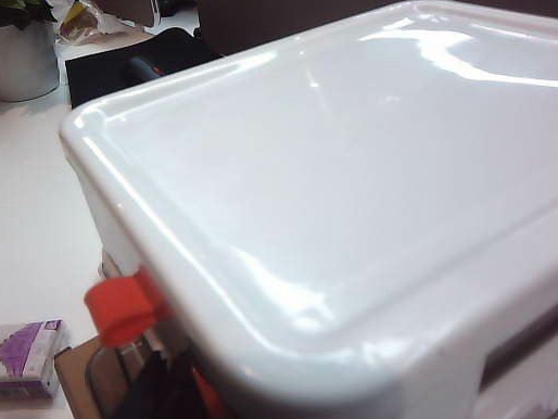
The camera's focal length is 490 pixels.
In the approach direction, what's the distance between the fingertips and the napkins at (8, 359)? Use centimetres. Roughly is fine. 17 centimetres.
Compute the lateral displacement of the napkins at (8, 359) from the center of the fingertips. Use centimetres. Roughly is fine. Left: 14 centimetres.
